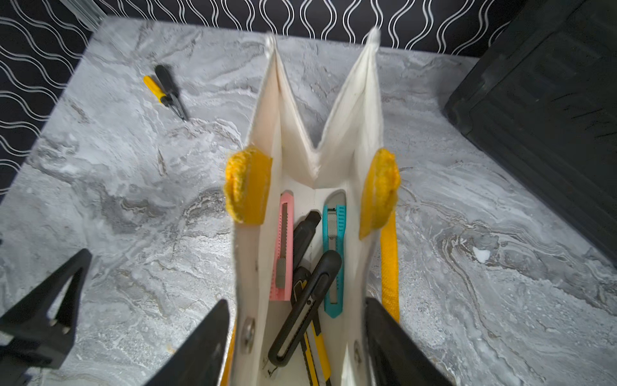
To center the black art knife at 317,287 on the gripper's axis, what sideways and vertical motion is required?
Shift 2.1 cm right and 13.7 cm down.

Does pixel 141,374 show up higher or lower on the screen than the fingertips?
Pixel 141,374 is lower in the image.

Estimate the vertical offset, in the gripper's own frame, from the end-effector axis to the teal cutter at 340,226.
It's 9.4 cm down in the gripper's frame.

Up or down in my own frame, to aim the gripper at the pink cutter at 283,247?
Move down.

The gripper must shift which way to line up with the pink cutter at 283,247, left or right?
Left!

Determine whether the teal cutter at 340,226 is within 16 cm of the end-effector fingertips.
No.

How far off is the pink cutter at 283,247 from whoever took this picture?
About 28.6 cm from the camera.

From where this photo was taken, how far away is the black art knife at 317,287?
27.2 cm from the camera.

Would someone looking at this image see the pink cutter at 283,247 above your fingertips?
Yes.

